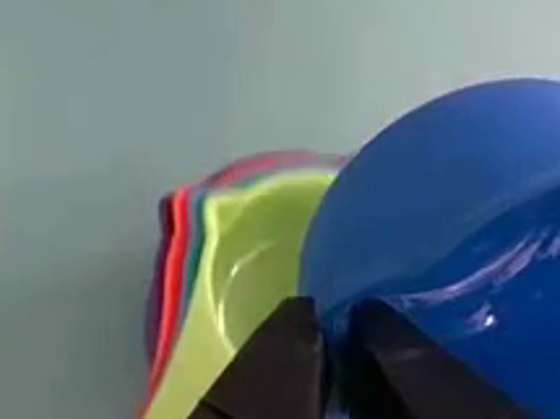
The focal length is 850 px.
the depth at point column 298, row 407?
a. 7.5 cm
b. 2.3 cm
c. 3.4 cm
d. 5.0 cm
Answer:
a. 7.5 cm
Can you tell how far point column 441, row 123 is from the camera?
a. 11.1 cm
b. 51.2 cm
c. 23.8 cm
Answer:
a. 11.1 cm
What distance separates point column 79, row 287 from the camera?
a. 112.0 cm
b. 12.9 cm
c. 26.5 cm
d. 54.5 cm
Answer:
c. 26.5 cm
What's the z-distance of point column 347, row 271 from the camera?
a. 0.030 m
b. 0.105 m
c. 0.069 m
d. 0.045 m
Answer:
b. 0.105 m
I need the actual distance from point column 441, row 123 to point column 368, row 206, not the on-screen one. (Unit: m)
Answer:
0.015 m
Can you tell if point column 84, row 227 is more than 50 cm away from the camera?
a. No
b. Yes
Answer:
a. No
